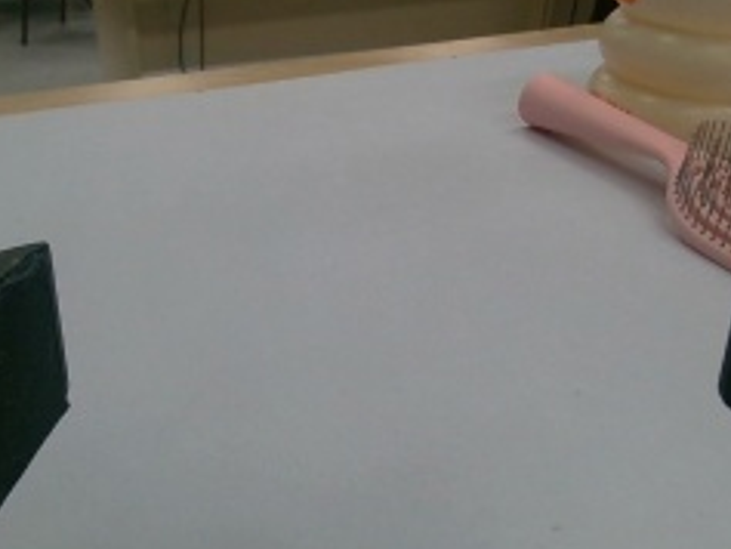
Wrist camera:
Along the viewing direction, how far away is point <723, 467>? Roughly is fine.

195 mm

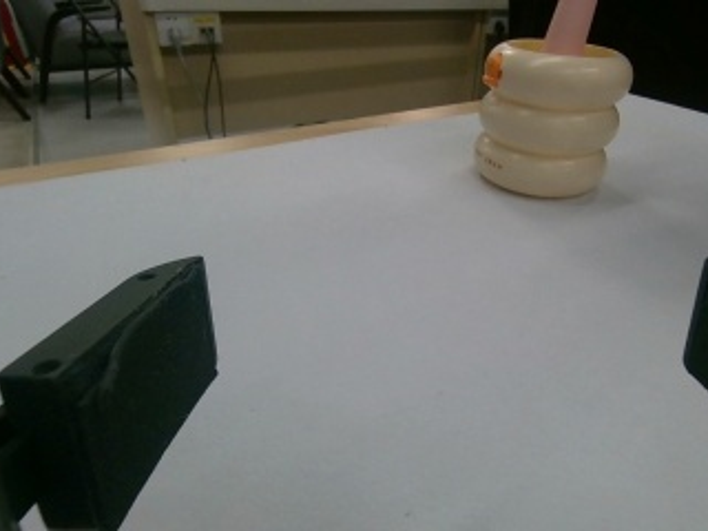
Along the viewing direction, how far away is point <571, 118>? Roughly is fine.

312 mm

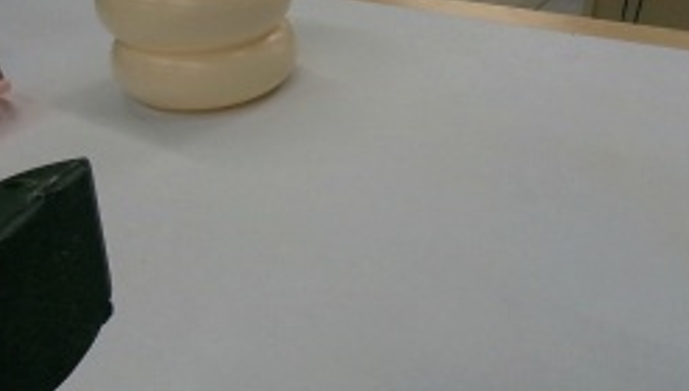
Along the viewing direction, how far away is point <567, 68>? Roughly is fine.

356 mm

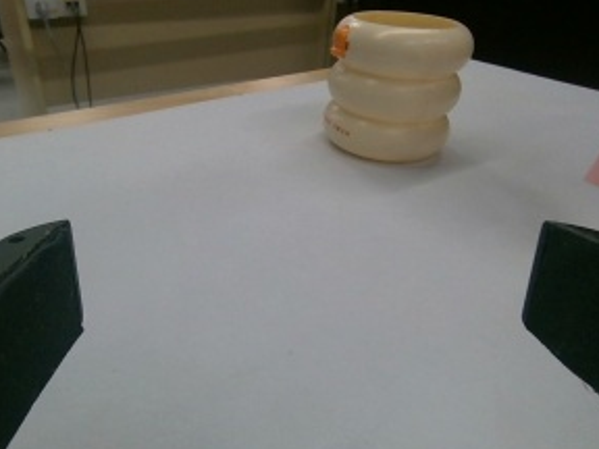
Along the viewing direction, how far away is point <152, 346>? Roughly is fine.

189 mm

